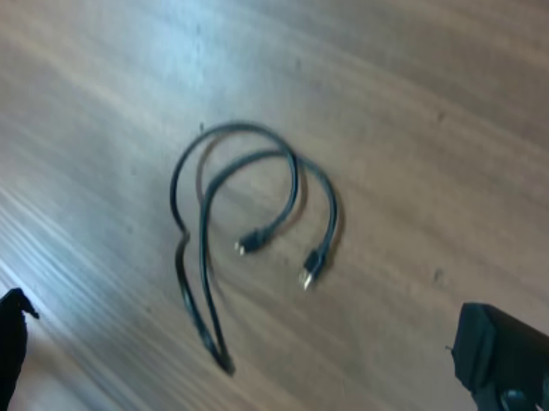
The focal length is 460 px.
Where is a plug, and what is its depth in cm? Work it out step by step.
Pixel: (315, 263)
Endpoints: (302, 284), (321, 252)
Size in the image = sqrt((321 - 302)^2 + (284 - 252)^2) = 37 px
Actual size ≈ 3.3 cm
Distance = focal length * actual size / size in the image = 460 * 3.3 / 37 = 41.0 cm
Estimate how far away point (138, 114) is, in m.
0.452
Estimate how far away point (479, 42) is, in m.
0.363
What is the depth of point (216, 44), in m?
0.432
